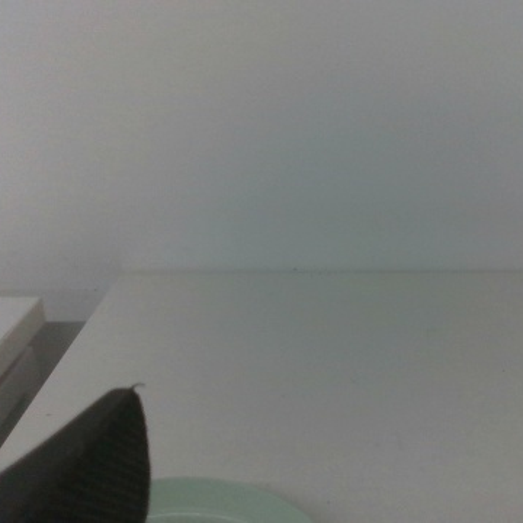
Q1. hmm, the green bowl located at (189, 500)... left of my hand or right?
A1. Left

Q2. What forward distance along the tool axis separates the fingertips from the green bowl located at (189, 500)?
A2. 0.198 metres

